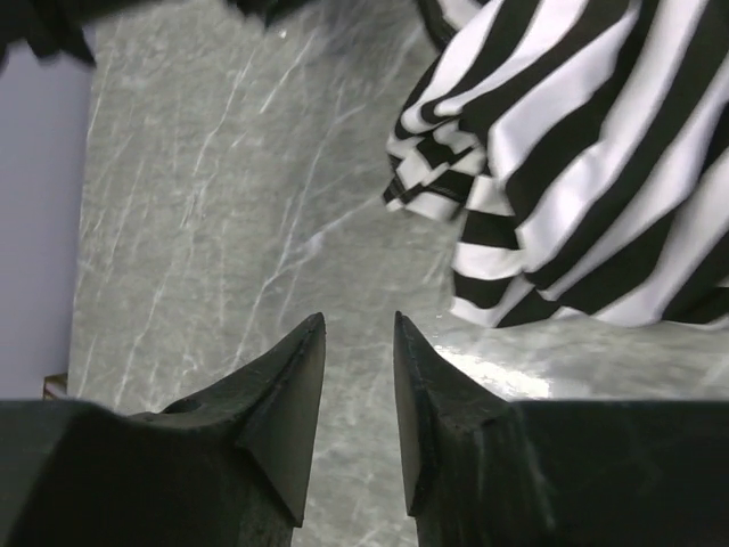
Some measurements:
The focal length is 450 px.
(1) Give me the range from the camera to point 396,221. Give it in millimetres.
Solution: 315 millimetres.
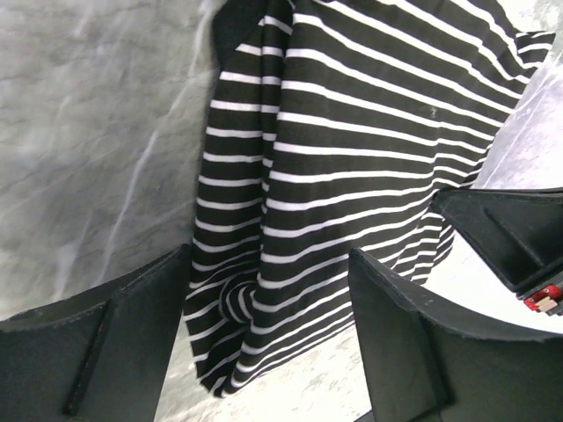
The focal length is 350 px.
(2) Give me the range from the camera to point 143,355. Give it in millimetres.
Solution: 102 millimetres.
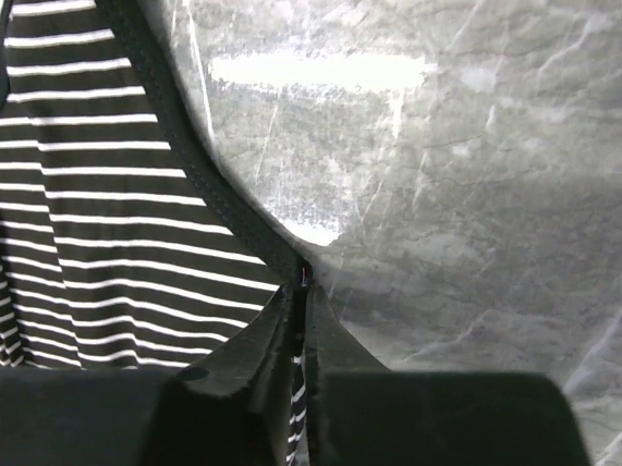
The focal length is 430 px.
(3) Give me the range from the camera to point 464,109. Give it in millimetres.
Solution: 113 millimetres.
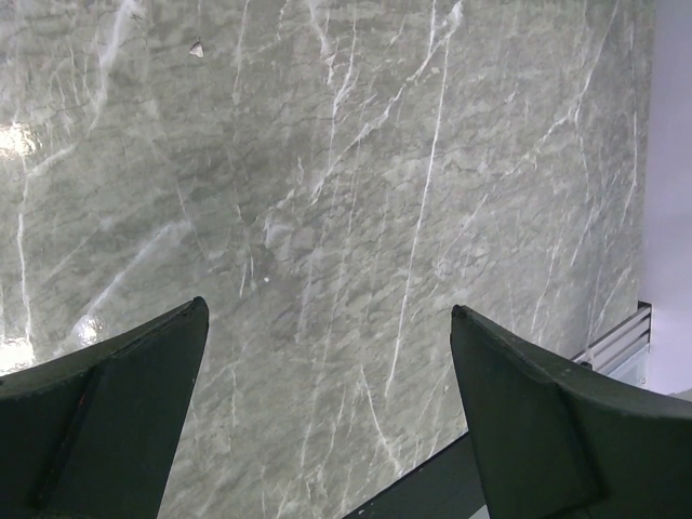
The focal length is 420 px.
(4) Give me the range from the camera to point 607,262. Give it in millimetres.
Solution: 591 millimetres.
